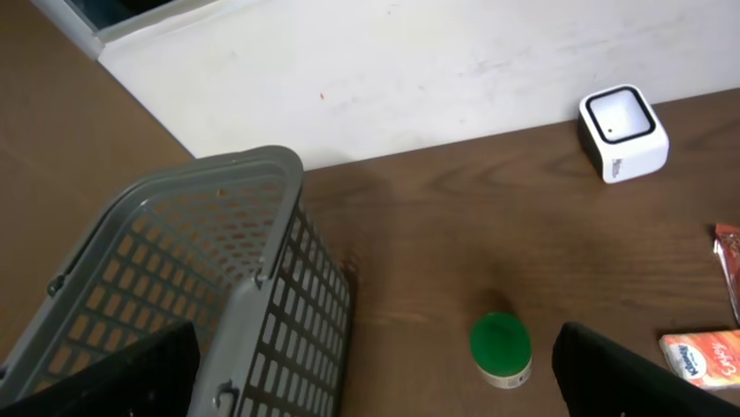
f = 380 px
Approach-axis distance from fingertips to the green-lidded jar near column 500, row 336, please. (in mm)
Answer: 241 mm
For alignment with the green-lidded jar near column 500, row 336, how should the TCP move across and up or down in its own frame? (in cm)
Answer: 14.2 cm to the right and 23.8 cm down
